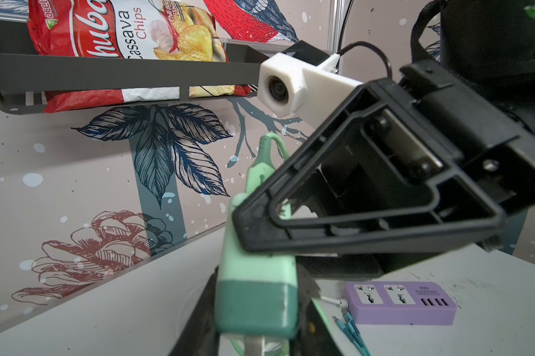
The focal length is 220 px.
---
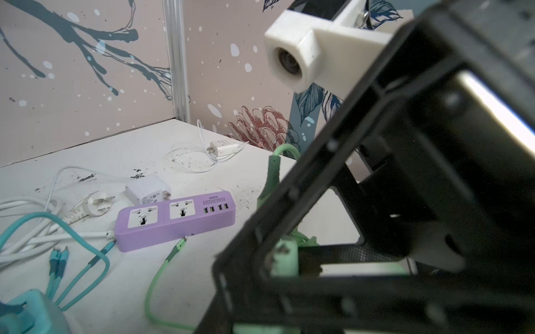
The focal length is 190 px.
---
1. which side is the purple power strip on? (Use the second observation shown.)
left
